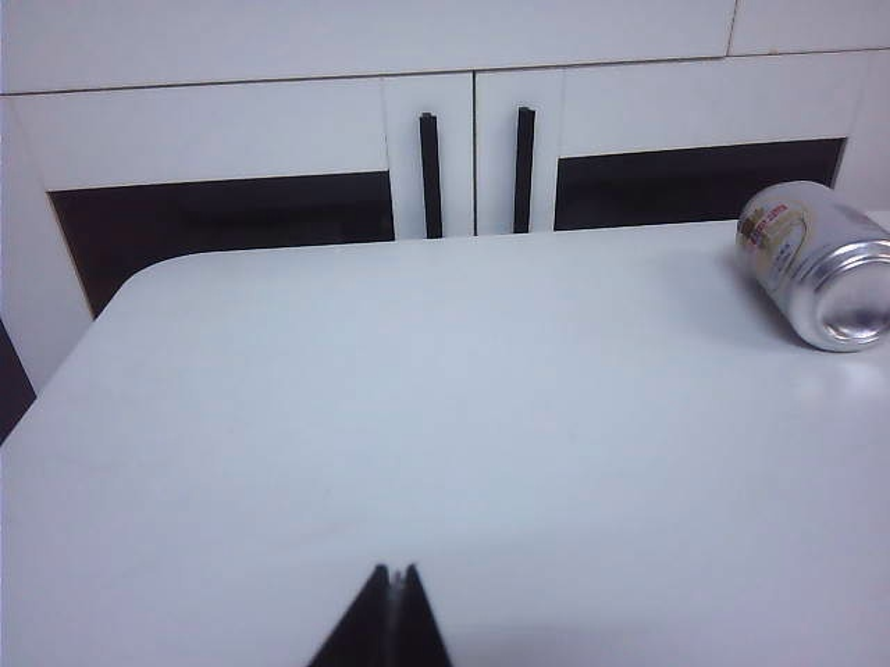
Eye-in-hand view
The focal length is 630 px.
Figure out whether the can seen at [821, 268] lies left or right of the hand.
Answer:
The answer is right.
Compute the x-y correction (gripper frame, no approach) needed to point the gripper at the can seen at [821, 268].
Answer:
Shift 7.6 inches right and 1.9 inches down.
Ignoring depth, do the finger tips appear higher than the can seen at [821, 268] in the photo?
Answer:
No.
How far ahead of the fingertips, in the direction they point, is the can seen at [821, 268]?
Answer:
Roughly 9.3 inches ahead of the tips.
